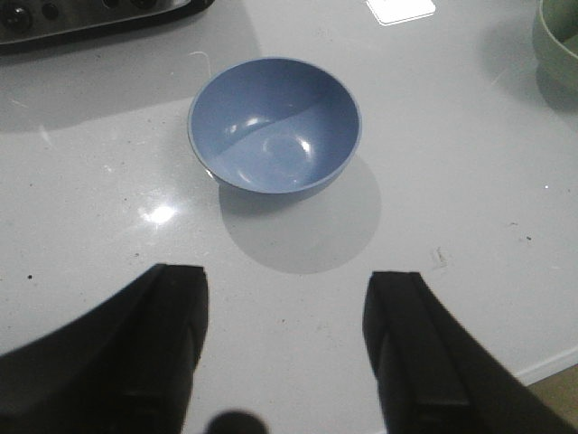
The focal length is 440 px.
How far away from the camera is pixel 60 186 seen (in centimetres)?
37.7

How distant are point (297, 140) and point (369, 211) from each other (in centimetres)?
9.3

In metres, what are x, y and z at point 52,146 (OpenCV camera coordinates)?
(-0.211, -0.045, 0.398)

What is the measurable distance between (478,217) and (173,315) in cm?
32.5

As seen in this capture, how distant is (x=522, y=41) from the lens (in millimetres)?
475

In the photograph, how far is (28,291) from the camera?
331 millimetres

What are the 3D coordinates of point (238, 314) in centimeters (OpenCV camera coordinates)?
(-3.7, 8.6, 32.5)

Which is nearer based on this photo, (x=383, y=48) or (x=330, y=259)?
(x=330, y=259)

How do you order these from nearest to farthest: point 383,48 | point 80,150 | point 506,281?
1. point 506,281
2. point 80,150
3. point 383,48

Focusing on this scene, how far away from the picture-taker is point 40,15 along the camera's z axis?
416 mm

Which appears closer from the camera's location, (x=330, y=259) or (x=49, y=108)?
(x=330, y=259)

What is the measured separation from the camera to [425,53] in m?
0.464

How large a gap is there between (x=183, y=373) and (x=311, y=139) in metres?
0.326

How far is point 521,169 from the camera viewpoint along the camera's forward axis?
389mm

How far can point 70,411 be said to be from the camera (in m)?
0.065

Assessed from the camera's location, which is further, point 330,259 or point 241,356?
point 330,259

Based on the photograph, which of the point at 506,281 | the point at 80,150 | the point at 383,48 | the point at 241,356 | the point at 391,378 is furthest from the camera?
the point at 383,48

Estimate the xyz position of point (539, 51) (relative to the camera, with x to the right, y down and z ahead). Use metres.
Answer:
(0.231, -0.134, 0.413)

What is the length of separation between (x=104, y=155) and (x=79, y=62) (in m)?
0.124

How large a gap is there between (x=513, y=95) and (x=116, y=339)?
0.451 metres

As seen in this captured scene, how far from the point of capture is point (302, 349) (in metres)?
0.313

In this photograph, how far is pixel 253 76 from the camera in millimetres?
384

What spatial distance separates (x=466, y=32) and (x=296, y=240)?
309 millimetres
